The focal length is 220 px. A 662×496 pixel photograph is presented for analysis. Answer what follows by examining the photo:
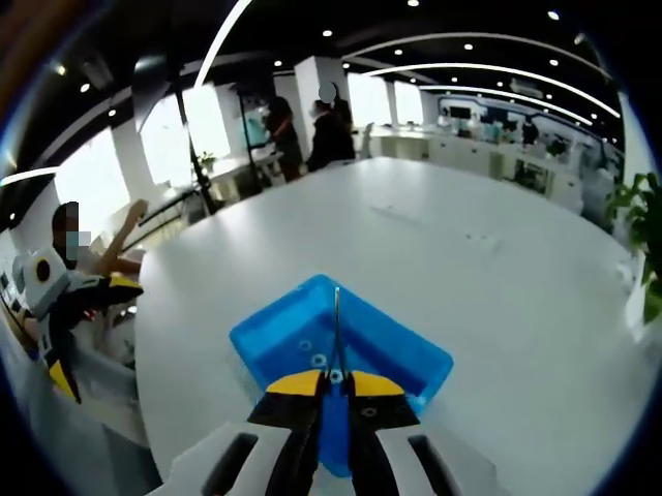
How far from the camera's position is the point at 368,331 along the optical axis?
0.214m

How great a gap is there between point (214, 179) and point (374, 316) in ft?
6.421

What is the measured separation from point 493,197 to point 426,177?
26.4cm

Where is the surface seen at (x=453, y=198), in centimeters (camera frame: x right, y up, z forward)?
(33.1, 18.2, 51.8)

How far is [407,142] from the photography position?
2.615 m

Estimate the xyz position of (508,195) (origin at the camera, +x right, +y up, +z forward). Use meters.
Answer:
(0.580, 0.230, 0.526)

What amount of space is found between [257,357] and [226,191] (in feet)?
9.384

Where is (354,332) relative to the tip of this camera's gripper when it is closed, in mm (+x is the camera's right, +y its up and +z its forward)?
(19, -13, 109)

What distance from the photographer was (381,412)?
63 mm

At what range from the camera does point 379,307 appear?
0.877 ft

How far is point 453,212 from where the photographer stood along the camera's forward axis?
0.451m

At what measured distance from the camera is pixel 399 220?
0.446 metres

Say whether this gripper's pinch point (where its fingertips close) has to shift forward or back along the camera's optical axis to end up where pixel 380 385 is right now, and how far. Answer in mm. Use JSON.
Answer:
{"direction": "back", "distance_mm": 43}

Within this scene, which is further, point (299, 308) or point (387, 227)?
point (387, 227)

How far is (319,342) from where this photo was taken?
9.18 inches

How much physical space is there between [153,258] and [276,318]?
0.546 m

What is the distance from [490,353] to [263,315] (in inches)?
9.92

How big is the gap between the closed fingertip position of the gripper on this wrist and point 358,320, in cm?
9.9

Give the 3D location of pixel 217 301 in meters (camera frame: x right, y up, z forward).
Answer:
(-0.184, -0.058, 0.312)

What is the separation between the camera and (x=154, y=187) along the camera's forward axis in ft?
8.741

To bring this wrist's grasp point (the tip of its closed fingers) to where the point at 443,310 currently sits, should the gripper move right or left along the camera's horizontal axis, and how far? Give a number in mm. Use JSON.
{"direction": "right", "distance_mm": 133}

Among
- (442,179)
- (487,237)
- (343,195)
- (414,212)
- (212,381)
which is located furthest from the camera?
(442,179)

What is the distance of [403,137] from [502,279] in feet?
10.030

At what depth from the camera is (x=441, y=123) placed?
12.189 ft

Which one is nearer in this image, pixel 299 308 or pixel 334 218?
pixel 299 308

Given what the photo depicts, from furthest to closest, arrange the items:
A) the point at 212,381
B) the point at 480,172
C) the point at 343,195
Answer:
the point at 480,172 > the point at 343,195 > the point at 212,381

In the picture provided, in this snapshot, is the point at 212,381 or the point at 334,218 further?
the point at 334,218
